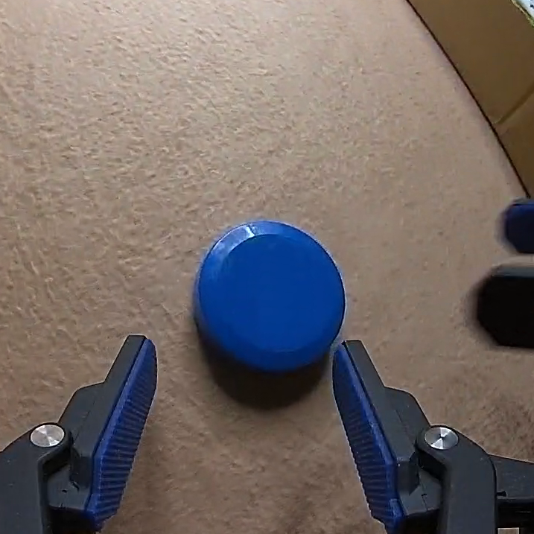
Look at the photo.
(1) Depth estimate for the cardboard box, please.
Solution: About 215 mm
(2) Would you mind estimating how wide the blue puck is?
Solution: About 49 mm
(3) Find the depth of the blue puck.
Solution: About 141 mm
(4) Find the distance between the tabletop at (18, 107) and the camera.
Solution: About 157 mm
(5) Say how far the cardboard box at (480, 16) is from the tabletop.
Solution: About 238 mm
